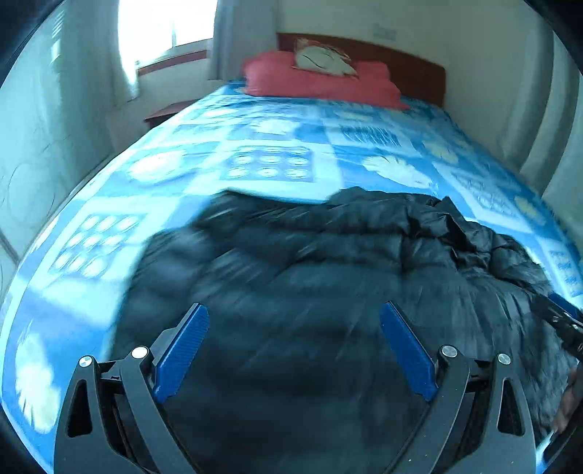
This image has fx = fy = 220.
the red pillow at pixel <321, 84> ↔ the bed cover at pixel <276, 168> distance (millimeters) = 812
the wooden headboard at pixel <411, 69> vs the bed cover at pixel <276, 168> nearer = bed cover
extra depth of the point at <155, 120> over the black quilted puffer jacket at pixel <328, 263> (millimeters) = 895
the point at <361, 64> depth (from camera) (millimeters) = 945
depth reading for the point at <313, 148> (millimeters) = 430
